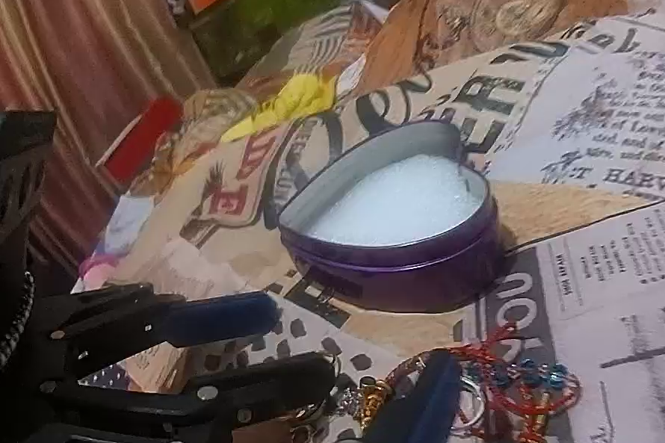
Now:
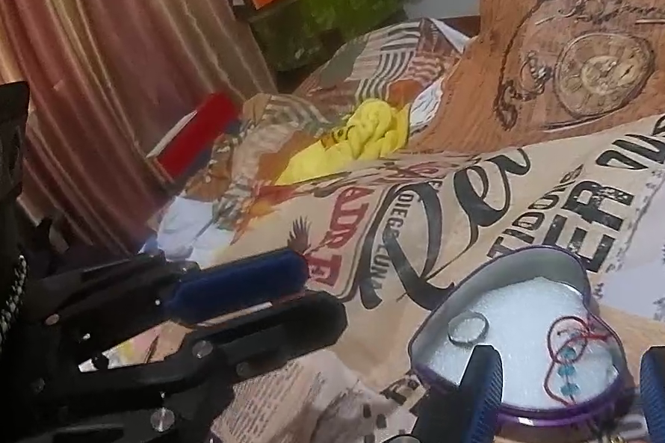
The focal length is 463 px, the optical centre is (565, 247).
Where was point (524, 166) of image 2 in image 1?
[427, 86]
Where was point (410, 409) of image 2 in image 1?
[285, 295]
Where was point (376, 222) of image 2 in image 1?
[280, 149]
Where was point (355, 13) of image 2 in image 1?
[292, 10]
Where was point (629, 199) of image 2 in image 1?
[520, 85]
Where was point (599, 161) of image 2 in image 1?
[493, 62]
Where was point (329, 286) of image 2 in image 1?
[237, 215]
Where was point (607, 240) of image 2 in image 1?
[497, 125]
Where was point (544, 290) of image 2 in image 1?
[421, 164]
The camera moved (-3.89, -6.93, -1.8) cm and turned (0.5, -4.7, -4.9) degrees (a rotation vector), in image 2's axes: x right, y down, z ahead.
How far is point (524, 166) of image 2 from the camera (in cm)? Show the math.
Same point in image 1: (427, 86)
Lens distortion: too large to triangulate
Depth by eye ≈ 37.7 cm
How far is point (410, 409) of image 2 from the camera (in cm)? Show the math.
Same point in image 1: (285, 295)
Lens distortion: too large to triangulate
Depth by eye ≈ 21.8 cm
